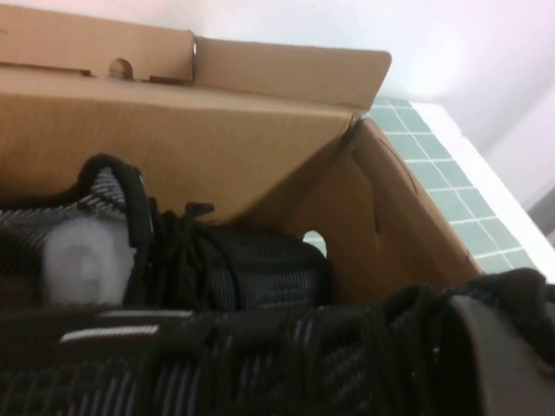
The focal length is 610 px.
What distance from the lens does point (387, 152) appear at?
353 mm

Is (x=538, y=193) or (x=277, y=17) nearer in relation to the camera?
(x=277, y=17)

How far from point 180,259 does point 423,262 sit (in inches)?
5.45

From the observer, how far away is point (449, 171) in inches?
27.19

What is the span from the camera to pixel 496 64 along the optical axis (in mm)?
743

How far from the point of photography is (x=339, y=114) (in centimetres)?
35.4

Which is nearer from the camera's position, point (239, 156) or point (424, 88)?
point (239, 156)

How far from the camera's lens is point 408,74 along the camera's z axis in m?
0.689

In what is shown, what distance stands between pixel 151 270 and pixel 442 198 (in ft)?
1.439

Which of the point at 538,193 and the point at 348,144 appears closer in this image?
the point at 348,144

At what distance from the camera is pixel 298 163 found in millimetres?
370

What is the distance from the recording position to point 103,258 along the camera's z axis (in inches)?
10.07

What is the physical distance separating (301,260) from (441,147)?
1.336 ft

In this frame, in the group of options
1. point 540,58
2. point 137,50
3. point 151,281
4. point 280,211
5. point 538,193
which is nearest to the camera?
point 151,281

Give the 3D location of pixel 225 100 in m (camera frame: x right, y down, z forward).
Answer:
(-0.027, -0.056, 0.320)

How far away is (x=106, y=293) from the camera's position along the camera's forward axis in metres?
0.250

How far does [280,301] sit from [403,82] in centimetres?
45.3

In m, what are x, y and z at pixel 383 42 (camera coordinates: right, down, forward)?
(0.106, -0.167, 0.624)

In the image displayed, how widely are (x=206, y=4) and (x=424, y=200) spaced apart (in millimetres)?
261

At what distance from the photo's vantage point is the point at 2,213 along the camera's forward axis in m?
0.253

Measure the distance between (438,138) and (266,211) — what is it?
400mm

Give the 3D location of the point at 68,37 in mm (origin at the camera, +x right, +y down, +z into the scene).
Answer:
(-158, -129, 464)

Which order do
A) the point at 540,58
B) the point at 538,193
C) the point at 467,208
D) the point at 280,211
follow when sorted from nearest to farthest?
the point at 280,211 → the point at 467,208 → the point at 540,58 → the point at 538,193
